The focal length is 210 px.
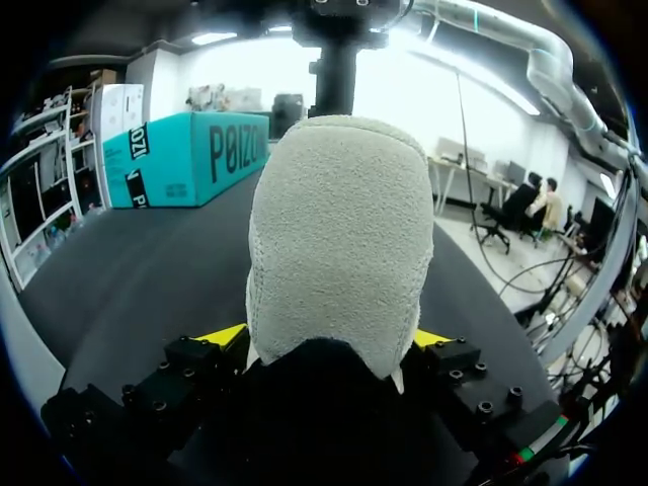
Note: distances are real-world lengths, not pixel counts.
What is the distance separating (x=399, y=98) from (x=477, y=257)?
2392 mm

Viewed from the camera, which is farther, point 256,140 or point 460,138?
point 460,138

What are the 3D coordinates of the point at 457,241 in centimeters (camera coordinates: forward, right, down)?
(206.7, 147.3, -8.5)

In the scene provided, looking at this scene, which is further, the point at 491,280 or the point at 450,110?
the point at 450,110

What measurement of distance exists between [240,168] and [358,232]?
0.46 meters

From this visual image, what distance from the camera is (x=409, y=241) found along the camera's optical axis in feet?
0.21

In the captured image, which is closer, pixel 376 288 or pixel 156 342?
pixel 376 288

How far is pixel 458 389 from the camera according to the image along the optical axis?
0.05 meters

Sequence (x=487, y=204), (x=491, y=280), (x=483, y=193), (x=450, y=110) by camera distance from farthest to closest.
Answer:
(x=483, y=193), (x=450, y=110), (x=487, y=204), (x=491, y=280)

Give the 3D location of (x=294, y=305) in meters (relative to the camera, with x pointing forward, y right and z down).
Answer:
(0.068, -0.010, 0.018)

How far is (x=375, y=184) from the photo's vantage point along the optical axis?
0.204 ft

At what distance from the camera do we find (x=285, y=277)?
0.07 metres

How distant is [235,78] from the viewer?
217.6 centimetres

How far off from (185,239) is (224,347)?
194 millimetres

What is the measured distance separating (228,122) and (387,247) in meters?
0.42

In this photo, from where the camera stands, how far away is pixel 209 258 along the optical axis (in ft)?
0.63

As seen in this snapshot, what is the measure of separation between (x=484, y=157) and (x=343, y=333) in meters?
4.16

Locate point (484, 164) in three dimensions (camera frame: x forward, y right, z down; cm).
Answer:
(275.7, 278.3, -148.1)

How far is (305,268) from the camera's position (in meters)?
0.07

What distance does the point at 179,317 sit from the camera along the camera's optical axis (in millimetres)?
126

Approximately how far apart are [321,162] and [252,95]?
308.0 centimetres

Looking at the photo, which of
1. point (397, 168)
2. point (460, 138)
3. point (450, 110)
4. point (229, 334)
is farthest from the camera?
point (460, 138)

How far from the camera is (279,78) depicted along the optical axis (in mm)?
2221
